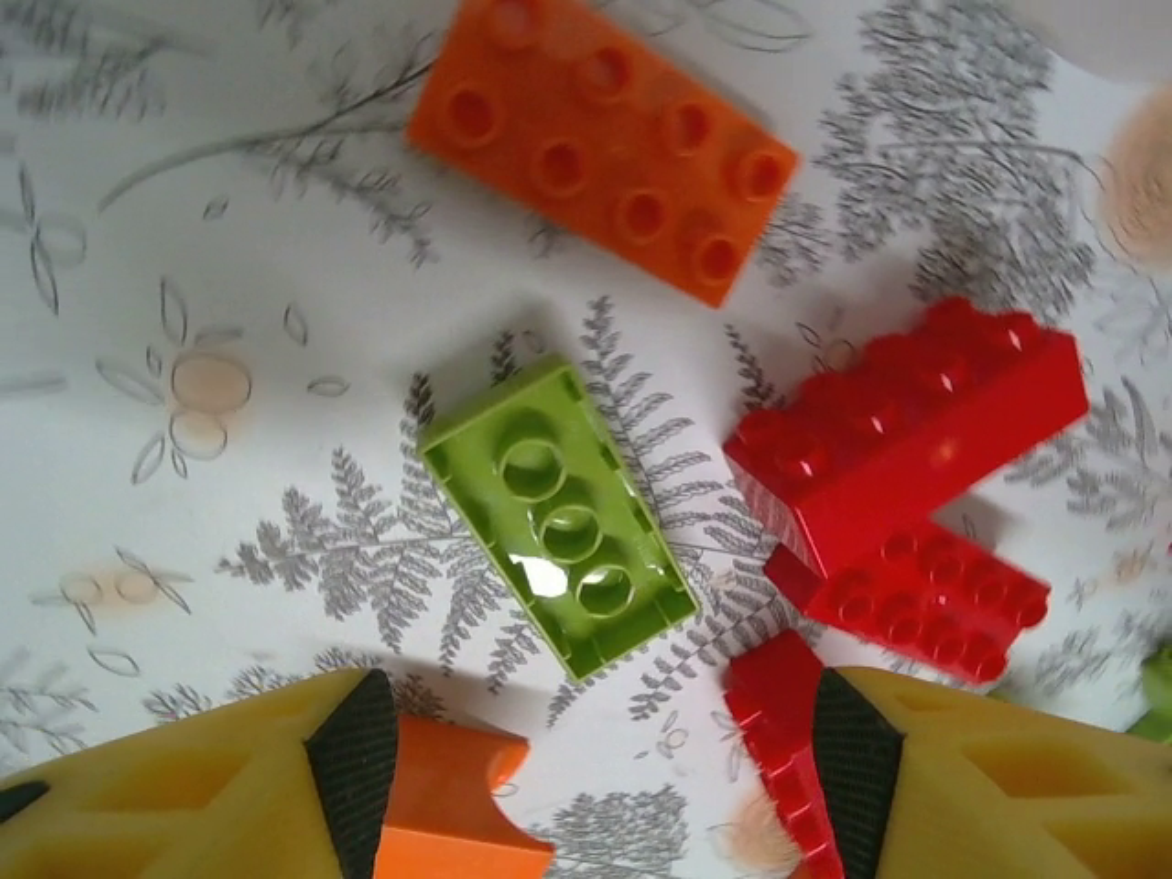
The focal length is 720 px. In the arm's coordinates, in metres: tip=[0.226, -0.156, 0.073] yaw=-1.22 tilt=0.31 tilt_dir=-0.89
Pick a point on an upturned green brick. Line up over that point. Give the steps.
Upturned green brick: pixel (559, 517)
Going straight down, the gripper lands at: (526, 528)
Error right in the picture ≈ 0.007 m
Error up in the picture ≈ 0.001 m
Picture right, in the arm's axes = (cos(yaw), sin(yaw)) = (cos(-1.22), sin(-1.22)) = (0.344, -0.939)
Picture up, in the arm's axes = (-sin(yaw), cos(yaw)) = (0.939, 0.344)
Move = error right · picture right + error up · picture up = 0.007 · (0.344, -0.939) + 0.001 · (0.939, 0.344) = (0.003, -0.006) m
Goal = tip + move = (0.226, -0.156) + (0.003, -0.006) = (0.229, -0.162) m
Distance to move = √(0.003² + (-0.006)²) = 0.007 m
Lined up to begin with (within 0.02 m)? 0.007 < 0.02, so yes
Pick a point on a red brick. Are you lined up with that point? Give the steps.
Red brick: pixel (779, 733)
Going straight down, the gripper lands at: (526, 528)
Error right in the picture ≈ 0.050 m
Error up in the picture ≈ -0.051 m
Picture right, in the arm's axes = (cos(yaw), sin(yaw)) = (cos(-1.22), sin(-1.22)) = (0.344, -0.939)
Picture up, in the arm's axes = (-sin(yaw), cos(yaw)) = (0.939, 0.344)
Move = error right · picture right + error up · picture up = 0.050 · (0.344, -0.939) + (-0.051) · (0.939, 0.344) = (-0.031, -0.064) m
Goal = tip + move = (0.226, -0.156) + (-0.031, -0.064) = (0.195, -0.220) m
Distance to move = √((-0.031)² + (-0.064)²) = 0.071 m
Lined up (within 0.02 m)? 0.071 ≥ 0.02, so no
